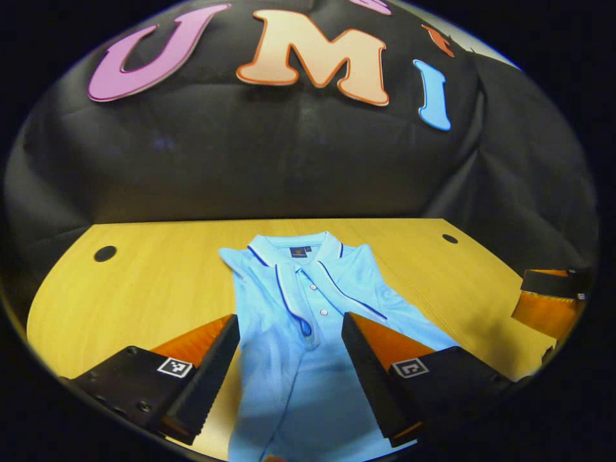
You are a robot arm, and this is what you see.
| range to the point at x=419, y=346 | 3 inches |
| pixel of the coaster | coaster not found |
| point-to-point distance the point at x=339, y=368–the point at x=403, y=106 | 22 inches |
